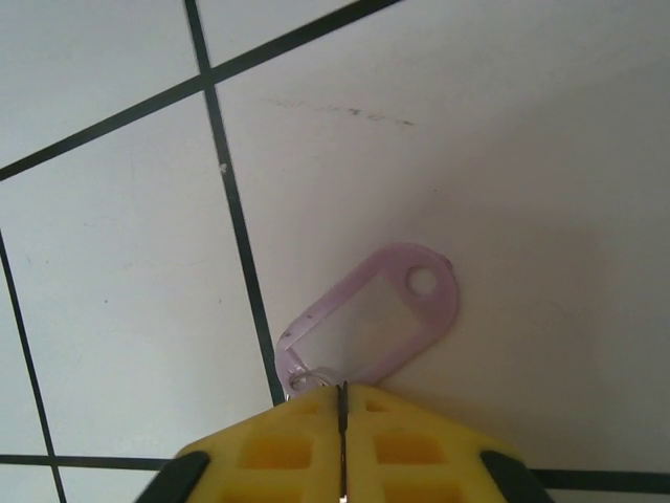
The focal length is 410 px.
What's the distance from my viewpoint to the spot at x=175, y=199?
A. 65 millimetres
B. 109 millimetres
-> B. 109 millimetres
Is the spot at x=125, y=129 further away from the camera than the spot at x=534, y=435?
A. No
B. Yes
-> B. Yes
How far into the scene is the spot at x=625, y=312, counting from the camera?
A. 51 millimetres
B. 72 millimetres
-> B. 72 millimetres
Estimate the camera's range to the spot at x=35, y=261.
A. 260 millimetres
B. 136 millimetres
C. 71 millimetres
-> B. 136 millimetres
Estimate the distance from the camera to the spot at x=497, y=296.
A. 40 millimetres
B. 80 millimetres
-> B. 80 millimetres
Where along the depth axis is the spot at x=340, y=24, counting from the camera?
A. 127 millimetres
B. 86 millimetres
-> B. 86 millimetres
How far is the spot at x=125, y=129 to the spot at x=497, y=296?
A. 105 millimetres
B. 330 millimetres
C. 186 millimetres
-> A. 105 millimetres
